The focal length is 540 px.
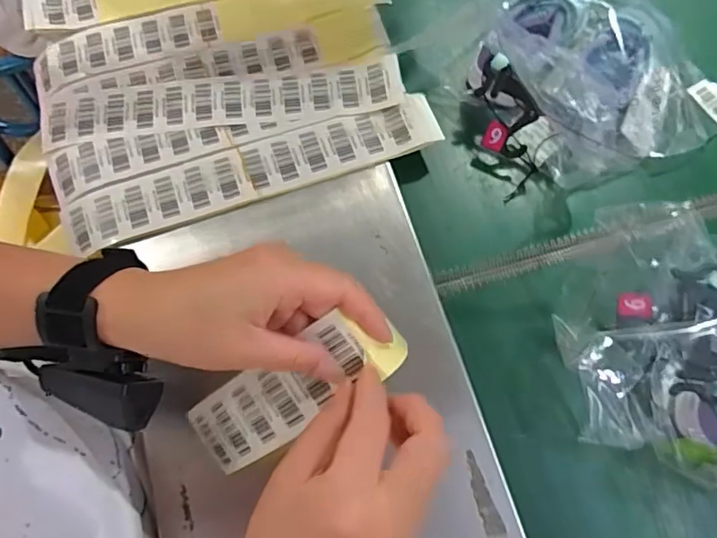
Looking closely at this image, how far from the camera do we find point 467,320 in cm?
44.4

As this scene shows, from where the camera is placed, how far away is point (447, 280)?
45.8cm

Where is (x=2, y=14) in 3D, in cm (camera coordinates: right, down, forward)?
(-40.7, -29.2, 62.4)

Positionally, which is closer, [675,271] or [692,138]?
[675,271]

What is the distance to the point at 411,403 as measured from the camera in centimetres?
28.2

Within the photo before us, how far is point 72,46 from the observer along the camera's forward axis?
49.4 cm

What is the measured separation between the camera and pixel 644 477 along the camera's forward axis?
0.41 metres

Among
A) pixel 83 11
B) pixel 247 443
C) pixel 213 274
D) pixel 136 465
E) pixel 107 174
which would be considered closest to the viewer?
pixel 213 274

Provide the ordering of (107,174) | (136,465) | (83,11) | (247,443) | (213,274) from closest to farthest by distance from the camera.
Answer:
(213,274) → (247,443) → (136,465) → (107,174) → (83,11)

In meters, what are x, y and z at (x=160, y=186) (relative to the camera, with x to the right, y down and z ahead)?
(-0.164, -0.068, 0.451)

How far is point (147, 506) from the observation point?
392 millimetres

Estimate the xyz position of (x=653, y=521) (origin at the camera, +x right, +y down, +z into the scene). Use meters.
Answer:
(0.218, 0.186, 0.403)

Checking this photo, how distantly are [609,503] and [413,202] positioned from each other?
28.4 centimetres

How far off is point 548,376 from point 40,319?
357mm

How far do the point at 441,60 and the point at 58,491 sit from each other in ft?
1.53

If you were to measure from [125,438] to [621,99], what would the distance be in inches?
19.13

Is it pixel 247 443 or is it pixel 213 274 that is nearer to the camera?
pixel 213 274

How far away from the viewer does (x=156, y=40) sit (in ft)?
1.63

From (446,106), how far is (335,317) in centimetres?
29.0

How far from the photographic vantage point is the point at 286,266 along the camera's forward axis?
289 mm

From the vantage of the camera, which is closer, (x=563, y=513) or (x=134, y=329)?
(x=134, y=329)

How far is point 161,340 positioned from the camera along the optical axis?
0.30 m

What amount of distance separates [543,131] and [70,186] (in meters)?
0.41
